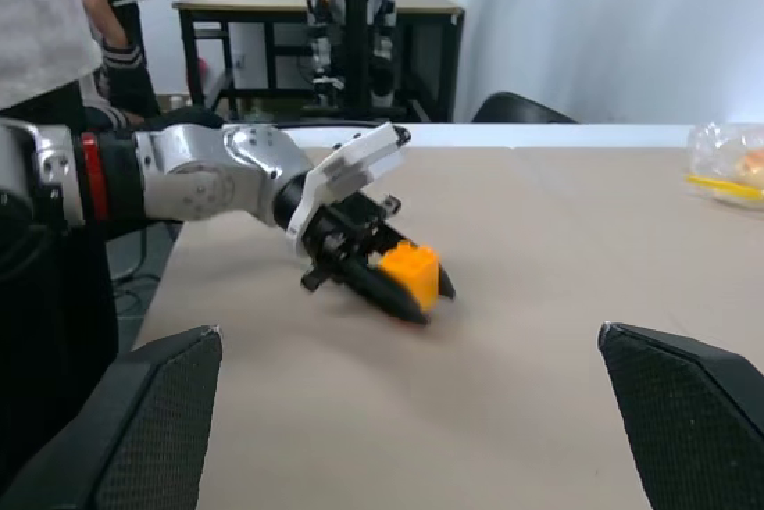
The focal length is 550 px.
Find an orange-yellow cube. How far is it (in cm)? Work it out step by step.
Position in the image: (411, 264)
Edges: (395, 249), (438, 290)
Span in pixels = sqrt((438 - 395)^2 + (290 - 249)^2) = 59 px
Actual span ≈ 4.3 cm
Distance = focal length * actual span / span in pixels = 550 * 4.3 / 59 = 40.1 cm
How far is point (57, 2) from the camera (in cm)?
52.9
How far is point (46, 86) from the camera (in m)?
0.529
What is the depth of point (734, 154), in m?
0.598
